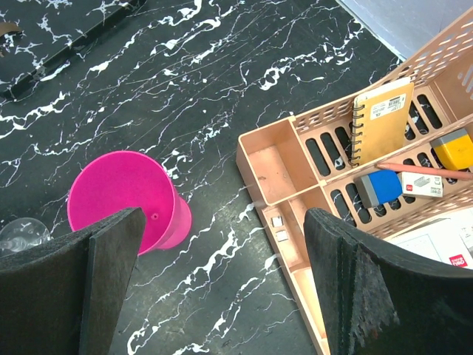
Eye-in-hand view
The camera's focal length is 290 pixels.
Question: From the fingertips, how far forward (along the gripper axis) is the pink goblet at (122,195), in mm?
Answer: around 92 mm

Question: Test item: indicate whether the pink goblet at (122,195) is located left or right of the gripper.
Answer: left

